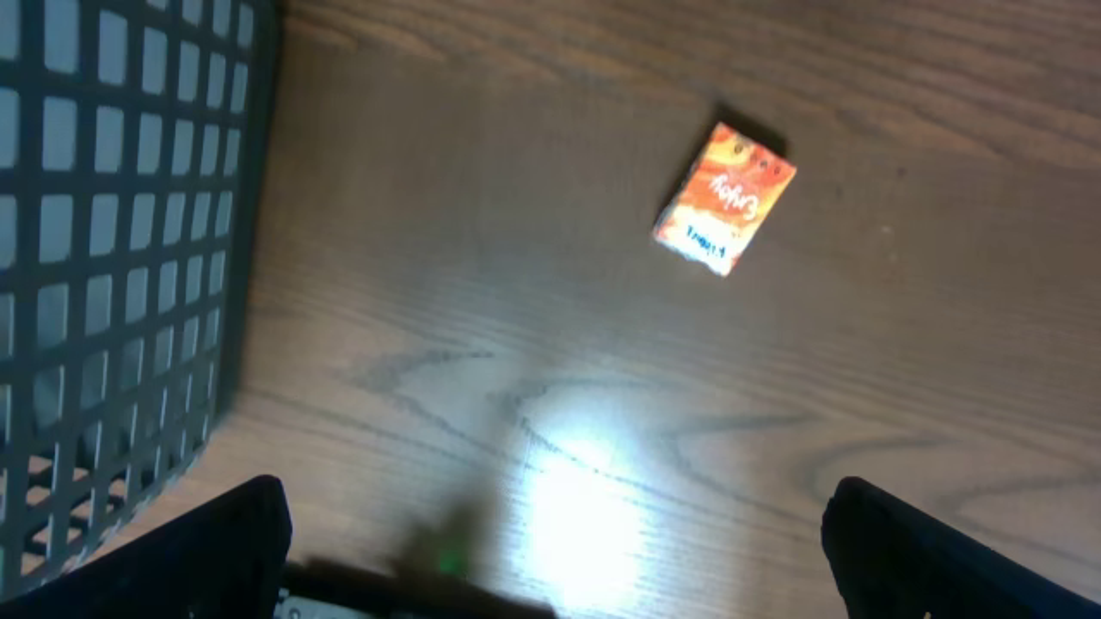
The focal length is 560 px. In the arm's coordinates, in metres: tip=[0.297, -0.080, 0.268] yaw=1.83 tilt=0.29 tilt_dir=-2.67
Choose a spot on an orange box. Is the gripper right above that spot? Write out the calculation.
Orange box: pixel (713, 217)
Going straight down, the gripper lands at: (580, 289)
Error right in the picture ≈ 0.076 m
Error up in the picture ≈ 0.048 m
Picture right, in the arm's axes = (cos(yaw), sin(yaw)) = (cos(1.83), sin(1.83)) = (-0.256, 0.967)
Picture up, in the arm's axes = (-sin(yaw), cos(yaw)) = (-0.967, -0.256)
Move = error right × picture right + error up × picture up = 0.076 × (-0.256, 0.967) + 0.048 × (-0.967, -0.256) = (-0.066, 0.061) m
Goal = tip + move = (0.297, -0.080) + (-0.066, 0.061) = (0.231, -0.019) m
Length of the move = √((-0.066)² + 0.061²) = 0.090 m
Lined up (within 0.02 m)? 0.090 ≥ 0.02, so no
